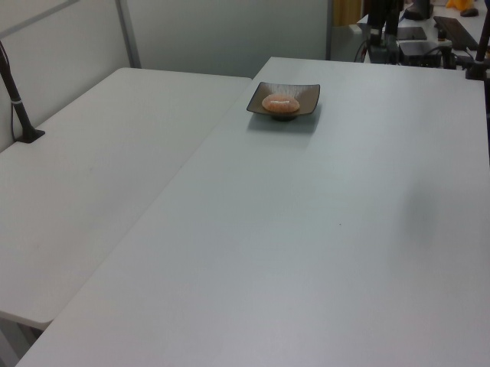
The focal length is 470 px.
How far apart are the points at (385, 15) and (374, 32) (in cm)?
3.9
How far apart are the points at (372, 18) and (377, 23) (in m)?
0.017
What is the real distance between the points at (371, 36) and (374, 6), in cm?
6.5
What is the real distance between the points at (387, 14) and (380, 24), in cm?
3.1
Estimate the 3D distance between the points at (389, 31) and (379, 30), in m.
0.098
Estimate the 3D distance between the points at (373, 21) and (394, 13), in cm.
11.4
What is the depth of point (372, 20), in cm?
97.5
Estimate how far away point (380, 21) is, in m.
0.951
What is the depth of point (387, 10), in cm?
97.1
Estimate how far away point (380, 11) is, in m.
0.936
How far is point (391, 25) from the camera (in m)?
1.051
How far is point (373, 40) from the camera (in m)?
0.990
